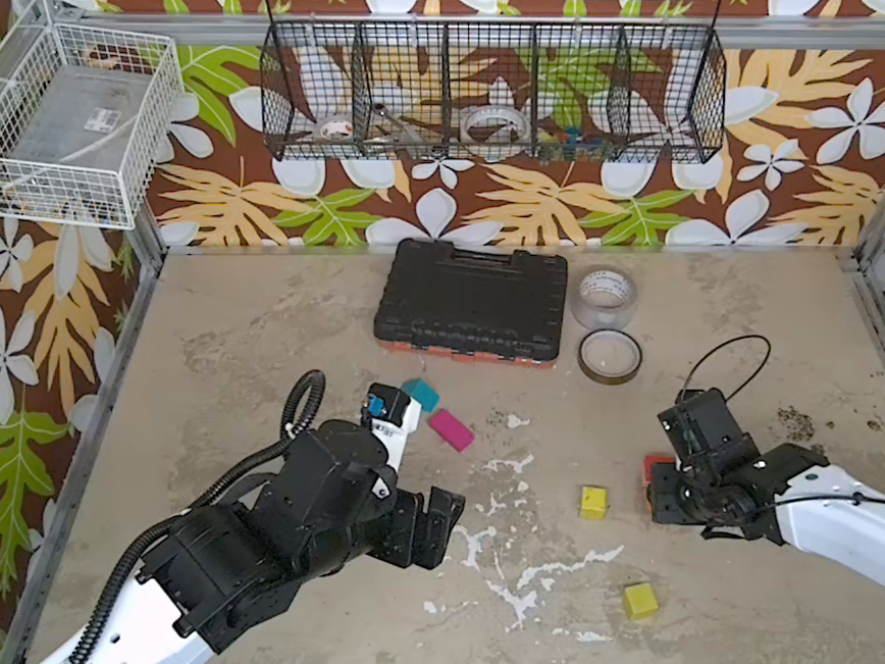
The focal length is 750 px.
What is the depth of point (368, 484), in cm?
54.3
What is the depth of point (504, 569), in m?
0.90
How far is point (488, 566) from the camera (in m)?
0.90
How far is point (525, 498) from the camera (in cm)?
95.5
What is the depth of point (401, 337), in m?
1.06
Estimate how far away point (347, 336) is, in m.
1.12
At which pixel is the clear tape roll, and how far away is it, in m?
(604, 297), 1.165 m
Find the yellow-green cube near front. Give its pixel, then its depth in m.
(641, 602), 0.850 m
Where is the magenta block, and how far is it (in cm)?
(456, 433), 101.0 cm
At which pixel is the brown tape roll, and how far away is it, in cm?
(597, 379), 107.0 cm
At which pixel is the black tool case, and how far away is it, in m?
(436, 297), 1.110 m
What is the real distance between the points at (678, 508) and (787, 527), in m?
0.20
